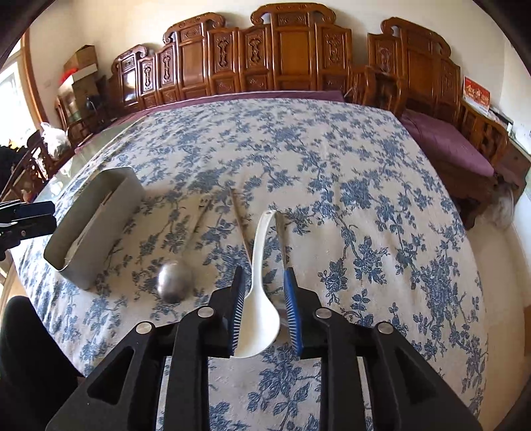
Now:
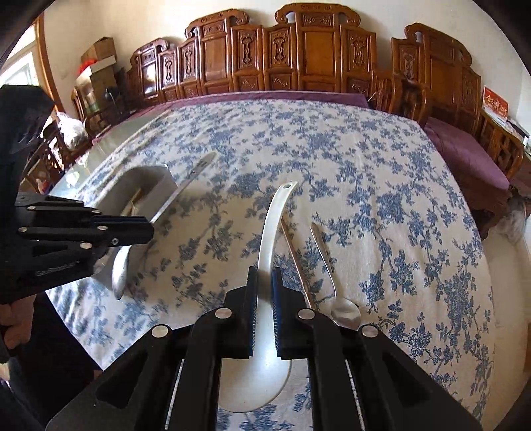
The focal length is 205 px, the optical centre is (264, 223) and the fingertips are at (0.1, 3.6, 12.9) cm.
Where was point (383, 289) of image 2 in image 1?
[346, 278]
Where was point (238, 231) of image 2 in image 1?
[194, 225]
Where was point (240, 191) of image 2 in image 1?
[200, 187]
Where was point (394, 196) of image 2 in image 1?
[360, 182]
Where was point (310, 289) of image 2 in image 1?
[263, 280]
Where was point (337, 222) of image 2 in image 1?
[294, 211]
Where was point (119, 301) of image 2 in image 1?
[87, 299]
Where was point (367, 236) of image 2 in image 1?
[327, 223]
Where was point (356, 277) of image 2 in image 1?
[314, 266]
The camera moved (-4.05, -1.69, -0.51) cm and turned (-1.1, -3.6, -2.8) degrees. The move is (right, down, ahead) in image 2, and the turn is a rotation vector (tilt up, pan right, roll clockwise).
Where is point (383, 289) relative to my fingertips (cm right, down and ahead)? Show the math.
In image 1: (346, 278)
Lens distortion: too large to triangulate
Depth ≈ 19.1 cm
Right of the camera ≈ 13.3 cm
Down from the camera ≈ 7.3 cm
From the fingertips = (right, down, depth) - fingertips = (13.3, 7.3, 19.1) - (0.1, 3.6, 12.9) = (13.2, 3.7, 6.2) cm
If I closed now, would that point be between the fingertips? no
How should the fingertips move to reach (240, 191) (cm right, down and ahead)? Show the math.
In image 1: (200, 187)
Lens distortion: too large to triangulate
Depth ≈ 31.3 cm
Right of the camera = (x - centre x) × depth / focal length = (240 - 264) × 31.3 / 205 = -3.7 cm
Down from the camera = (y - centre y) × depth / focal length = (191 - 223) × 31.3 / 205 = -4.9 cm
From the fingertips = (right, down, depth) - fingertips = (-3.7, -4.9, 31.3) - (0.1, 3.6, 12.9) = (-3.8, -8.5, 18.4) cm
If I closed now, would that point be between the fingertips? no
